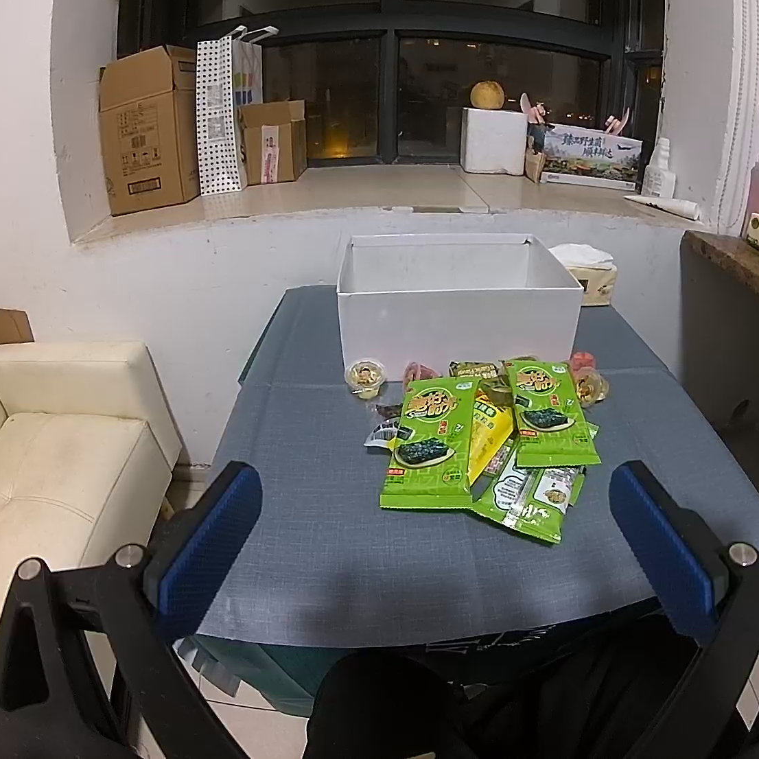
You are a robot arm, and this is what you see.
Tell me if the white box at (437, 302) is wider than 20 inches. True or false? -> false
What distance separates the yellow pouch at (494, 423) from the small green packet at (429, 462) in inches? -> 3.0
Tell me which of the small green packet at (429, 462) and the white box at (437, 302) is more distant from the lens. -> white box
